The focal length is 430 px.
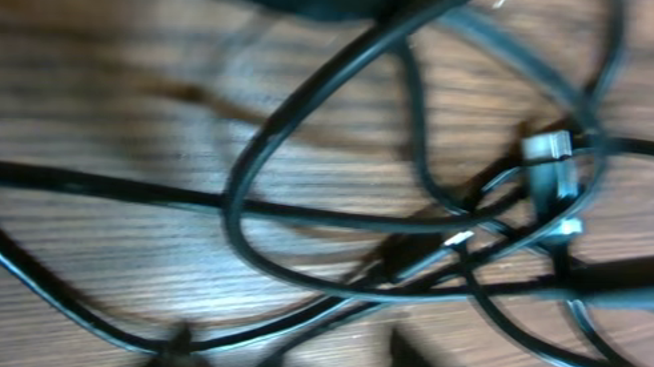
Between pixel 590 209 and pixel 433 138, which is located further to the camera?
pixel 590 209

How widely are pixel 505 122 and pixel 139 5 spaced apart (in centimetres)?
9.1

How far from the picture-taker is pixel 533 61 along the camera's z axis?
0.343 feet

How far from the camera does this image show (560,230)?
126 mm

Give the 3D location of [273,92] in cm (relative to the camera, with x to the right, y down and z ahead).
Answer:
(-1.1, -1.9, 9.2)

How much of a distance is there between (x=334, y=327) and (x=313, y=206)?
68mm

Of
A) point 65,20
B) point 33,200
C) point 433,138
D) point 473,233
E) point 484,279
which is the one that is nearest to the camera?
point 65,20

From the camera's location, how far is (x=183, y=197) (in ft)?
0.334

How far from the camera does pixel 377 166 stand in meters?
0.114

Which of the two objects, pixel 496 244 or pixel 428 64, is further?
pixel 496 244

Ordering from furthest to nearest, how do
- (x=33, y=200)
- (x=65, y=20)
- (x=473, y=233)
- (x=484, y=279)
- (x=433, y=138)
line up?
(x=484, y=279) → (x=473, y=233) → (x=433, y=138) → (x=33, y=200) → (x=65, y=20)

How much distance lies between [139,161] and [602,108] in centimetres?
12.1

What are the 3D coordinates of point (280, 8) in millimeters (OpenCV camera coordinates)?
(-9, -33, 80)

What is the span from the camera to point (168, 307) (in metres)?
0.131

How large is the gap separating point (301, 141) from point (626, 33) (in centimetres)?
8.1

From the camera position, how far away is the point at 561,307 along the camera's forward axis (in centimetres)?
20.5

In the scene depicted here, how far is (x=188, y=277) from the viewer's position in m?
0.123

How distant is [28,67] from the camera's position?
0.244 feet

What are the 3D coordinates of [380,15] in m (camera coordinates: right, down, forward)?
(0.010, -0.033, 0.086)

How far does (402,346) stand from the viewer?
0.079 meters

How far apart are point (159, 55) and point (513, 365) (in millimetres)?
244

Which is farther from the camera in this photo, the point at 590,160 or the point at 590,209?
the point at 590,209

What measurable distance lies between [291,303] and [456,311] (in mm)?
75
